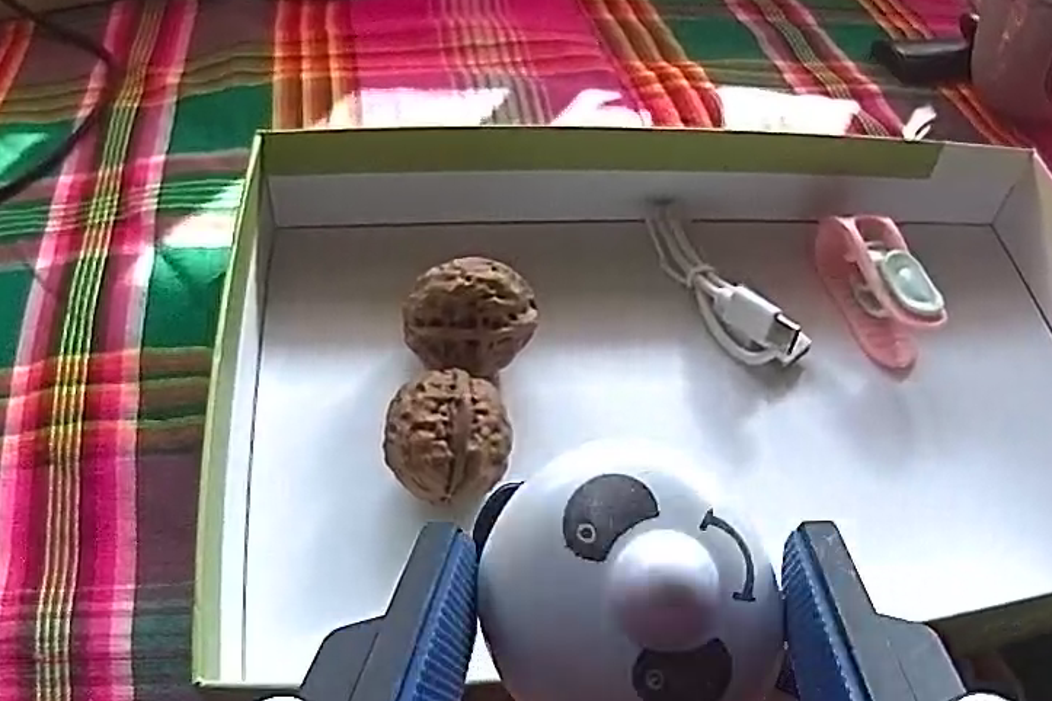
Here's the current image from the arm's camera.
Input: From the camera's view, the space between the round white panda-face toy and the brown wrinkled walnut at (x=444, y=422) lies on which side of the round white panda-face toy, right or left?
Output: left
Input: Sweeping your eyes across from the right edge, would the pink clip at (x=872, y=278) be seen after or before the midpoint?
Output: before
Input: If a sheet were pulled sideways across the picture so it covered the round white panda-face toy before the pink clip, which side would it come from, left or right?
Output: left
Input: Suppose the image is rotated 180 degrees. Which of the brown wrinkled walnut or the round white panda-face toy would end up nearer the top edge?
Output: the round white panda-face toy
